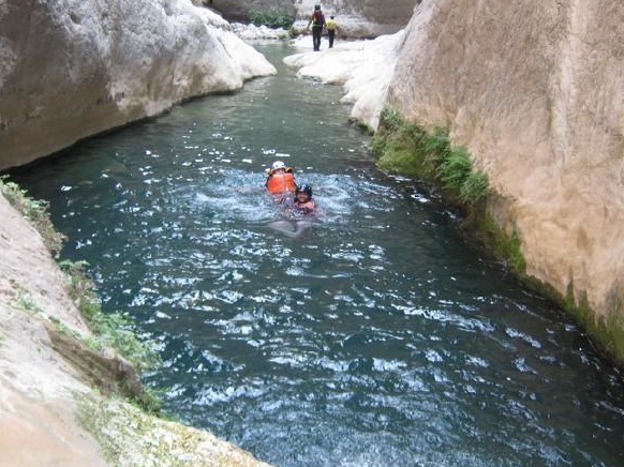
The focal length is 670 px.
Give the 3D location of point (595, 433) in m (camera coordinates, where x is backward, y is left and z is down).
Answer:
(-5.89, -2.53, 1.79)

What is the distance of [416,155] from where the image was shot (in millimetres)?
13364

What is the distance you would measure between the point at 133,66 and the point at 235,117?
319 centimetres

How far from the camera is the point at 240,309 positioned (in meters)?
7.66

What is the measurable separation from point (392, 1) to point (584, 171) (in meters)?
37.5

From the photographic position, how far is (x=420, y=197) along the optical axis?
479 inches

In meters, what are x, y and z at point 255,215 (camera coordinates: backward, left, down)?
(-10.72, 0.90, -0.28)

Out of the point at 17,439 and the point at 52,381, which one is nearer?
the point at 17,439

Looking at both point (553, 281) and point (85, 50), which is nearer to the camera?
point (553, 281)

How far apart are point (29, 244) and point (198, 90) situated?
55.9 ft

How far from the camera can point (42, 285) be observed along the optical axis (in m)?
4.83

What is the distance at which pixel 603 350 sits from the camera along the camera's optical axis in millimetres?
7017

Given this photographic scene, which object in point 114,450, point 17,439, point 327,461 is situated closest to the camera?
point 17,439

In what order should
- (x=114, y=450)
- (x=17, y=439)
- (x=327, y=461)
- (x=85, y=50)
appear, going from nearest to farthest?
(x=17, y=439), (x=114, y=450), (x=327, y=461), (x=85, y=50)

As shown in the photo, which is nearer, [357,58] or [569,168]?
[569,168]

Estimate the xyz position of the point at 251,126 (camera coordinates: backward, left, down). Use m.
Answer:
(-17.53, 1.59, -2.80)

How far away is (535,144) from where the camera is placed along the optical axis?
9172 mm

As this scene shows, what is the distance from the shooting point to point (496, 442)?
18.6 ft

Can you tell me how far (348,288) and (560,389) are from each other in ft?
9.33

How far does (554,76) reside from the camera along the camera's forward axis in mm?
8823

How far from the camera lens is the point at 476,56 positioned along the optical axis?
11664 mm

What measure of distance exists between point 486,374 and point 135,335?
11.4 feet

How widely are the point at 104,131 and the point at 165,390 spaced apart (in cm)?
1107
